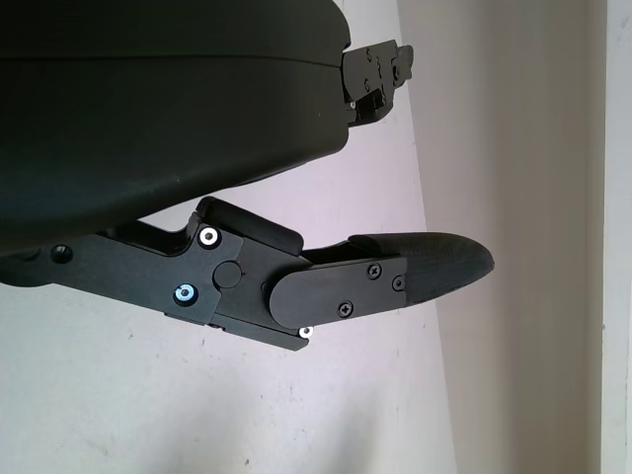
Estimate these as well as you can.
does the camera sit more than 83 millimeters from the spot at pixel (60, 339) Yes
Distance of the spot at pixel (576, 178) from the lens? 294 millimeters
What's the z-distance of the spot at pixel (237, 363) from the camera? 181 millimeters
What distance is the spot at pixel (604, 253) from the camera at? 294 millimeters
The spot at pixel (80, 321) vs the spot at pixel (547, 342): is the first one nearer the camera? Yes
